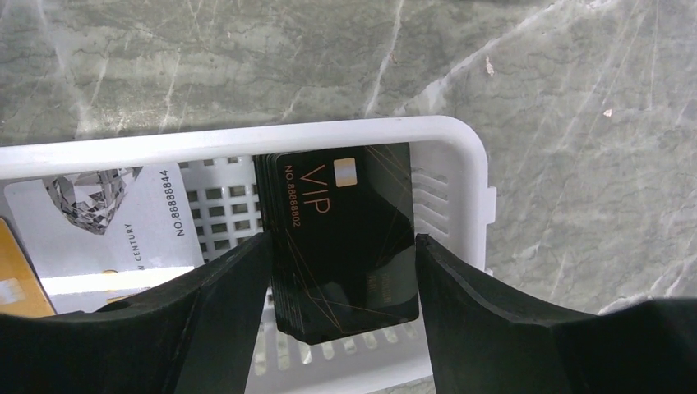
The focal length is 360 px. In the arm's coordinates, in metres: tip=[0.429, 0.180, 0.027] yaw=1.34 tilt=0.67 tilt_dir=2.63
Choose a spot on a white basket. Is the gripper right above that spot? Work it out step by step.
White basket: at (366, 363)
Going straight down, the gripper lands at: (341, 240)
Error right in the picture ≈ 0.017 m
Error up in the picture ≈ -0.077 m
Picture right, in the arm's axes = (cos(yaw), sin(yaw)) = (cos(1.34), sin(1.34)) = (0.229, 0.973)
Picture up, in the arm's axes = (-sin(yaw), cos(yaw)) = (-0.973, 0.229)
Move = error right × picture right + error up × picture up = 0.017 × (0.229, 0.973) + (-0.077) × (-0.973, 0.229) = (0.079, -0.001) m
Goal = tip + move = (0.429, 0.180) + (0.079, -0.001) = (0.508, 0.179) m
Distance to move = √(0.079² + (-0.001)²) = 0.079 m
Lined up (within 0.02 m)? 0.079 ≥ 0.02, so no
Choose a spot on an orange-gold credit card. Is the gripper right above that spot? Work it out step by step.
Orange-gold credit card: at (25, 303)
Going straight down, the gripper lands at: (341, 240)
Error right in the picture ≈ -0.113 m
Error up in the picture ≈ -0.013 m
Picture right, in the arm's axes = (cos(yaw), sin(yaw)) = (cos(1.34), sin(1.34)) = (0.229, 0.973)
Picture up, in the arm's axes = (-sin(yaw), cos(yaw)) = (-0.973, 0.229)
Move = error right × picture right + error up × picture up = -0.113 × (0.229, 0.973) + (-0.013) × (-0.973, 0.229) = (-0.013, -0.113) m
Goal = tip + move = (0.429, 0.180) + (-0.013, -0.113) = (0.416, 0.067) m
Distance to move = √((-0.013)² + (-0.113)²) = 0.114 m
Lined up (within 0.02 m)? 0.114 ≥ 0.02, so no
